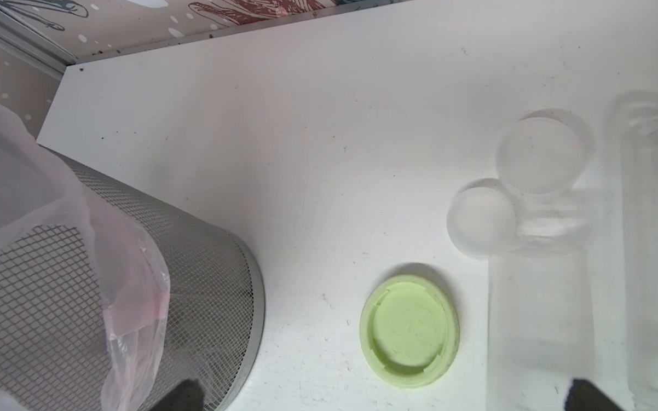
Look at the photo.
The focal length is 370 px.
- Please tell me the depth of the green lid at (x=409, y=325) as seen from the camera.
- Close to 11.7 inches.
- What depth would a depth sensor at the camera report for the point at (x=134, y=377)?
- The camera is 9.0 inches from the point at (x=134, y=377).
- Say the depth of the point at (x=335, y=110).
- The camera is 16.0 inches from the point at (x=335, y=110).
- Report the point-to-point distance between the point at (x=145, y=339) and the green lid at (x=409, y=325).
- Approximately 7.2 inches.
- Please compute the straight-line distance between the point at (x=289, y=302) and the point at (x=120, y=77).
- Just about 18.2 inches.
